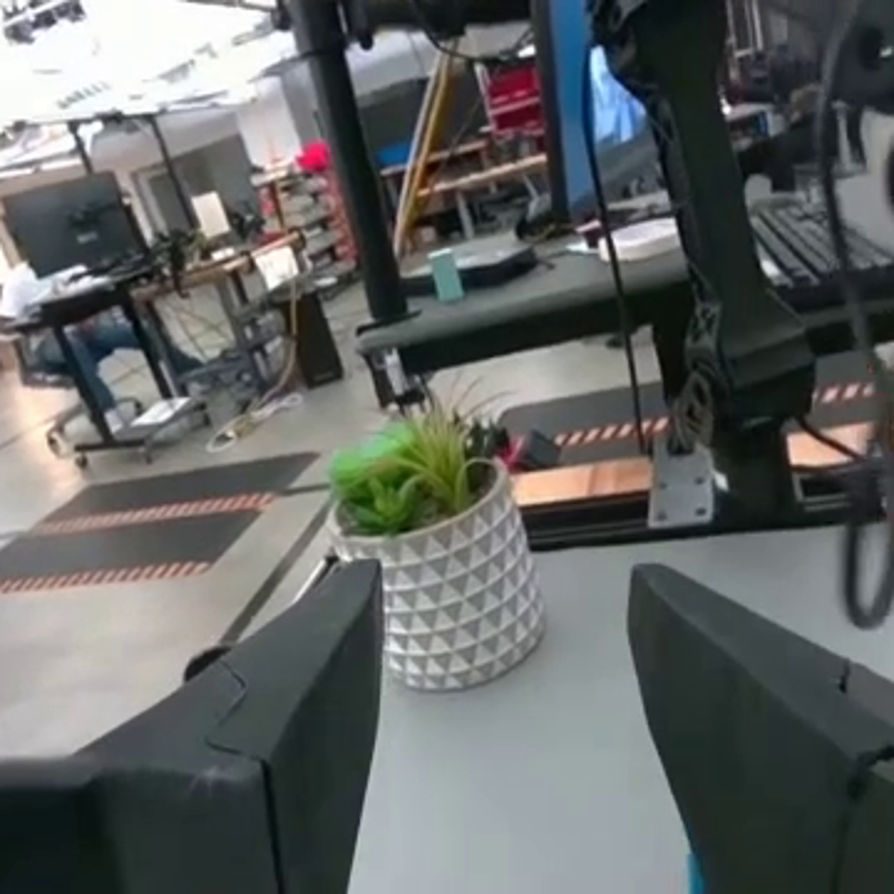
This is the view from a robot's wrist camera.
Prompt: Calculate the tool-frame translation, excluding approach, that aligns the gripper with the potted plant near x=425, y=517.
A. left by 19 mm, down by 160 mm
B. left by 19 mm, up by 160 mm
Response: A

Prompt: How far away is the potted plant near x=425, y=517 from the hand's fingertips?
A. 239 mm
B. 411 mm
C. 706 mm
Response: B

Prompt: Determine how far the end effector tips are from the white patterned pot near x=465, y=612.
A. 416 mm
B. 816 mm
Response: A

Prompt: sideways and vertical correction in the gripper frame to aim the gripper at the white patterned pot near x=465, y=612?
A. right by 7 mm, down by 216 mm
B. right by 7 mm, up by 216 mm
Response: A

